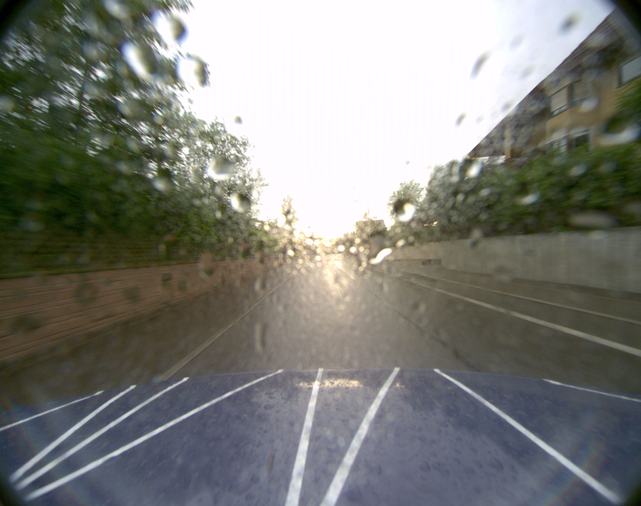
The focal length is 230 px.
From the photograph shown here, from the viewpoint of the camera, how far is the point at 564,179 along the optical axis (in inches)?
286

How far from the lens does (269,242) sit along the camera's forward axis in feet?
67.0

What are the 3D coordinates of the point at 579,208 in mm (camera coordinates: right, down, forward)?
(8046, -1466, 7033)

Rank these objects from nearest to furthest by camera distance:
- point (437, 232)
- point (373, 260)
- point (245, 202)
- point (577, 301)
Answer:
point (577, 301) < point (245, 202) < point (437, 232) < point (373, 260)

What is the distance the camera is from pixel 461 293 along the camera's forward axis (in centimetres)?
1230

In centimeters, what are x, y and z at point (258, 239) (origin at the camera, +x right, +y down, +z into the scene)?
(-504, -130, 1793)

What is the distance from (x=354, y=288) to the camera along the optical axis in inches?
396

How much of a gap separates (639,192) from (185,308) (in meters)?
13.0

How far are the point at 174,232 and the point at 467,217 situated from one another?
13333 millimetres

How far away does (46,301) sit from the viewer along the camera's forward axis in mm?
3734

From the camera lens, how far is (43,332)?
3.67m

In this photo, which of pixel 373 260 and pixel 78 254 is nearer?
pixel 78 254

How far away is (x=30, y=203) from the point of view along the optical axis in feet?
12.9

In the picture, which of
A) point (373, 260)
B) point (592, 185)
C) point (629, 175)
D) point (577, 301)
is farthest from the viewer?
point (373, 260)

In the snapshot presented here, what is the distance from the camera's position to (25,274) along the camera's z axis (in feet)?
12.6

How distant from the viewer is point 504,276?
942 cm

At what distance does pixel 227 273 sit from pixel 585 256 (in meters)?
13.1

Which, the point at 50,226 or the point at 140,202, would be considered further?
the point at 140,202

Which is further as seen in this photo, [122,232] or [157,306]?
[157,306]

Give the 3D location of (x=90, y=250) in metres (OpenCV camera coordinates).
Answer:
(-5.05, -0.11, 4.92)

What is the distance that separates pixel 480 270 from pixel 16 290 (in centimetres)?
1428

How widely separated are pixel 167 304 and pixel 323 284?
6652 mm

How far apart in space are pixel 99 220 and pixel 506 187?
14090mm
